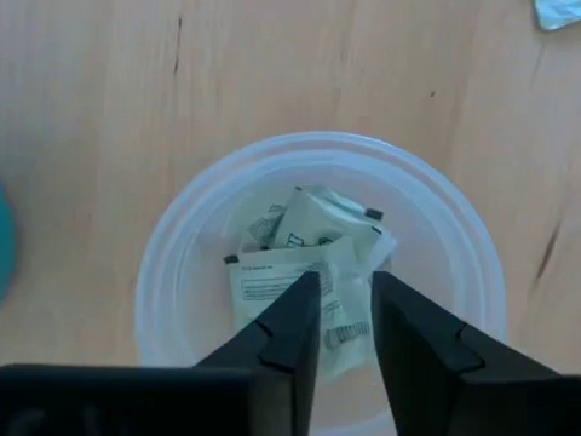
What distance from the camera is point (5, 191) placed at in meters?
0.159

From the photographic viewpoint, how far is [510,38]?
0.151 m

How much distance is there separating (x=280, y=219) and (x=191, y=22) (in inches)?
3.37

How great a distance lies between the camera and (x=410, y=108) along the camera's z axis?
15.4cm

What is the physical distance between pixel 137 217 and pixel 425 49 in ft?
0.435

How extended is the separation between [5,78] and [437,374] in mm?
185

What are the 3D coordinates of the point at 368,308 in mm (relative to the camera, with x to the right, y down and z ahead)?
(26, 30, 130)

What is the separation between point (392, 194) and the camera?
0.151 metres

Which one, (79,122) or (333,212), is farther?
(79,122)

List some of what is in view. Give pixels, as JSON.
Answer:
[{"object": "clear cup", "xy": [174, 262]}]

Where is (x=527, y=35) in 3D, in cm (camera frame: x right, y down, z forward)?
(9.2, -7.1, 15.1)

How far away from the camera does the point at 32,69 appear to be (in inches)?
6.14

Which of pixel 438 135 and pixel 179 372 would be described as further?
pixel 438 135

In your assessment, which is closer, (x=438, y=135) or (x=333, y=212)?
(x=333, y=212)

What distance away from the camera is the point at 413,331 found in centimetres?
6.9

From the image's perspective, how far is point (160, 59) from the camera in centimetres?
15.5

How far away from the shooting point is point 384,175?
15.2cm

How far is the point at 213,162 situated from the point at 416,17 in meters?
0.098
